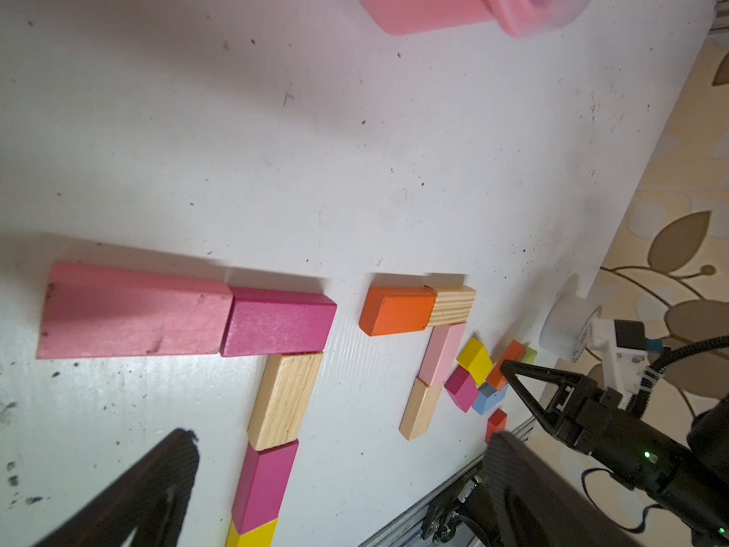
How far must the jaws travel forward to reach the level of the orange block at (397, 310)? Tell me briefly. 116 mm forward.
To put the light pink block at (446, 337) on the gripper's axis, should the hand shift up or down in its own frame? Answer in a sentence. It's down.
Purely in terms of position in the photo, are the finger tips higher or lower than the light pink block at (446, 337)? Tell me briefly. The finger tips are lower in the photo.
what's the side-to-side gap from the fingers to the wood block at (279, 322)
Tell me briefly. 32 mm left or so.
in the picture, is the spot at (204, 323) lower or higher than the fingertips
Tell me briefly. The spot at (204, 323) is higher in the picture.
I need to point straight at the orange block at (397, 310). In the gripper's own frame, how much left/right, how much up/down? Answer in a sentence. The gripper should go 38 mm right and 29 mm down.
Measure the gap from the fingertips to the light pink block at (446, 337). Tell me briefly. 196 mm.
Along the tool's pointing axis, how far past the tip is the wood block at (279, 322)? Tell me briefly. About 65 mm along the axis.
